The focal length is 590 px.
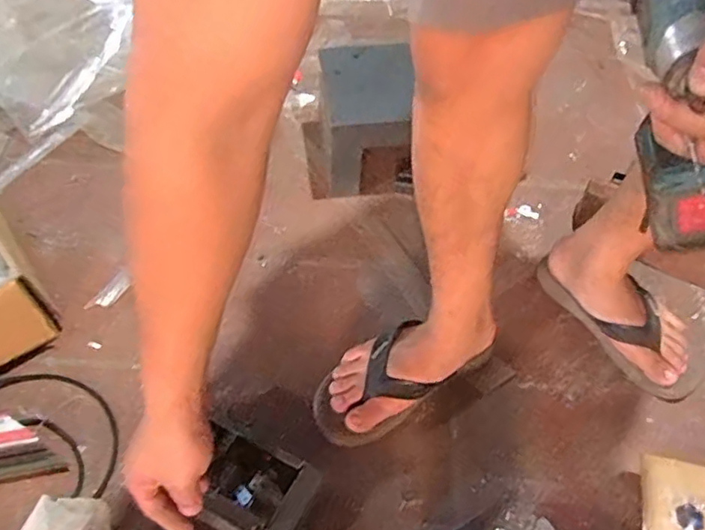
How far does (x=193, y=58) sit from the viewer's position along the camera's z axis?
0.292 meters

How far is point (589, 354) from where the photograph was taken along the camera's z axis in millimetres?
875

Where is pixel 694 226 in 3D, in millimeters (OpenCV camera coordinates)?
(290, -32, 506)

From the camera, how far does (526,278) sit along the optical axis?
95.0 centimetres

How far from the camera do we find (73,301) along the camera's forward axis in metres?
0.917

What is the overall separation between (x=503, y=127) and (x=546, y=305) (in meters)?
0.453

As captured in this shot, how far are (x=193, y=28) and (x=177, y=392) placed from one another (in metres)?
0.274

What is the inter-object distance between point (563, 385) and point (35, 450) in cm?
73.1

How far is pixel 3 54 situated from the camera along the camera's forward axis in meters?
1.186

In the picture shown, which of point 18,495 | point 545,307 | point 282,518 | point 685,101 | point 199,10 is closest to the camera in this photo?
point 199,10

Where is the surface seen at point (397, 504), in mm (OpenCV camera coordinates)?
(58, 312, 743)

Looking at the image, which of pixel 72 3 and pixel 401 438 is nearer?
pixel 401 438

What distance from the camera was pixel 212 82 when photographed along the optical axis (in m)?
0.299

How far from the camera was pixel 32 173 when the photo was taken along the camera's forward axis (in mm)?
1085

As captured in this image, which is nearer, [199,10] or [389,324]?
[199,10]

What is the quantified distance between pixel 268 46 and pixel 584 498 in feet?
2.300

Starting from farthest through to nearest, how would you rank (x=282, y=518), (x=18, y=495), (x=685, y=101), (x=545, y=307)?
(x=545, y=307) > (x=18, y=495) > (x=282, y=518) > (x=685, y=101)

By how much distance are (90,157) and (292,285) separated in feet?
1.567

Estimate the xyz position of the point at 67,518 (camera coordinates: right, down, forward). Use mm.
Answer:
(-337, 299, 673)

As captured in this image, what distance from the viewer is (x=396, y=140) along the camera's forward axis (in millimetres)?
1073

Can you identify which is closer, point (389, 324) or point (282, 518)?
point (282, 518)

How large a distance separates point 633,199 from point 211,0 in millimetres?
575

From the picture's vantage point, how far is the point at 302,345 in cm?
88.9
